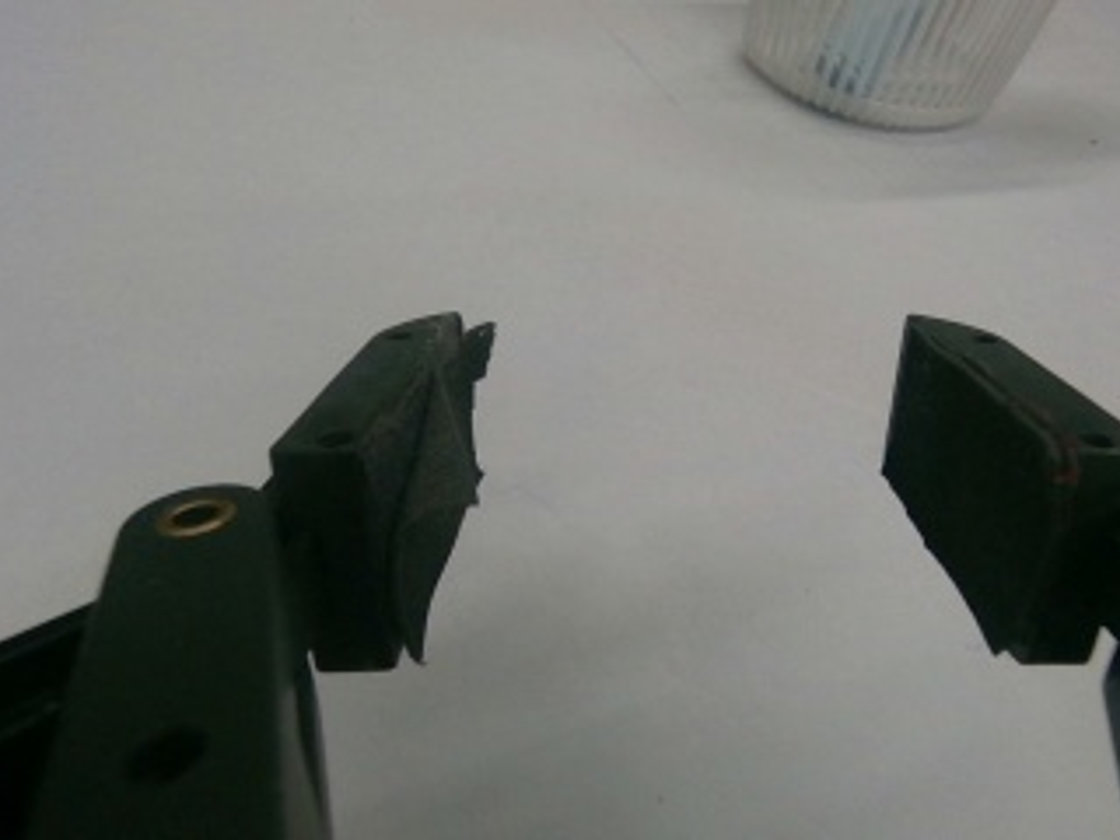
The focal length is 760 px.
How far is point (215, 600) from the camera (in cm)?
6.3
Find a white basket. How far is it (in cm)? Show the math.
Pixel: (894, 61)
Edge pixels: (754, 64), (1016, 64)
Span in pixels = 1016 - 754 = 262 px
Physical span ≈ 11.3 cm
Depth = focal length × physical span / span in pixels = 760 × 11.3 / 262 = 32.8 cm
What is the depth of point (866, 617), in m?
0.163
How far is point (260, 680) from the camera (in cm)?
5.6
